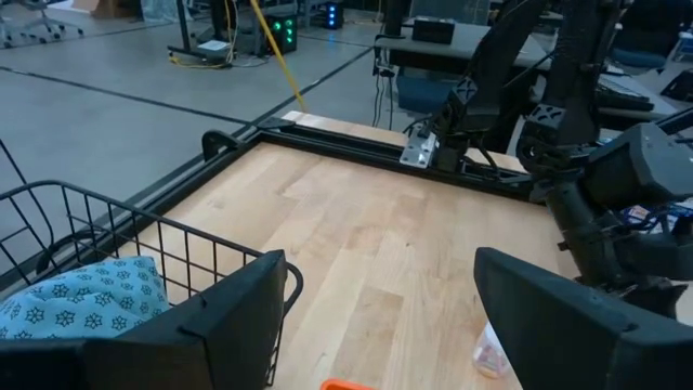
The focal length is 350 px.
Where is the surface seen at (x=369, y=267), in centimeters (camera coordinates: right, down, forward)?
(2.5, 8.4, 43.3)

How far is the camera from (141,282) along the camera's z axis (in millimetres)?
280

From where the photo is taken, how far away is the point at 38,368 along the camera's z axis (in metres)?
0.035

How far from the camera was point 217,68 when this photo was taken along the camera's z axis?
3.884m

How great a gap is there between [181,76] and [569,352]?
4.133 metres

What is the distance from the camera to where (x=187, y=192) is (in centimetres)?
52.5

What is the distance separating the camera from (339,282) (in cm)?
40.9

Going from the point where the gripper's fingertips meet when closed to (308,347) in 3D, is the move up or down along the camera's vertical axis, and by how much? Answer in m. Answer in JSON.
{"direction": "down", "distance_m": 0.124}

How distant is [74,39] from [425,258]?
5.765 m

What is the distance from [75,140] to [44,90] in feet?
3.838

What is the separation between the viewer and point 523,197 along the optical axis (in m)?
0.586

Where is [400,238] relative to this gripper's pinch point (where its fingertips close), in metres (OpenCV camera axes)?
(0.059, 0.036, 0.374)

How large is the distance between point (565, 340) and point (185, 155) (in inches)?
100.59

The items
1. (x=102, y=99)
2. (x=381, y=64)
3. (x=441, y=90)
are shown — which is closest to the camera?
(x=381, y=64)

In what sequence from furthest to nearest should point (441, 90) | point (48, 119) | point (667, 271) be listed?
point (48, 119), point (441, 90), point (667, 271)

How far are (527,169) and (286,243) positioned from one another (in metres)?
0.308

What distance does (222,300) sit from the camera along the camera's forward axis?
7.1cm

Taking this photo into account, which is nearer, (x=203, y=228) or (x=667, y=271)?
(x=667, y=271)

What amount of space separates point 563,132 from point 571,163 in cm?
3.6

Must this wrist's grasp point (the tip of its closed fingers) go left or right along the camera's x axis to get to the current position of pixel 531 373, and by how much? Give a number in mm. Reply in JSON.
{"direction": "right", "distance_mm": 32}

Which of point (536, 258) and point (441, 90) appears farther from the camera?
point (441, 90)

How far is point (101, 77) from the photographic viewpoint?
340.3 cm

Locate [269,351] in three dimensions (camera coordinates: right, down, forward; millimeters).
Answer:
(-21, 39, 89)

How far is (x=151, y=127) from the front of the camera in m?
2.641

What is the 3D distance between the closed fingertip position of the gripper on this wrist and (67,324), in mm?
221

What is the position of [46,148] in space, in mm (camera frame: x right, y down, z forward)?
(-1983, -326, 2269)

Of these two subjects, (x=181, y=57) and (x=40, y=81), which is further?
(x=181, y=57)
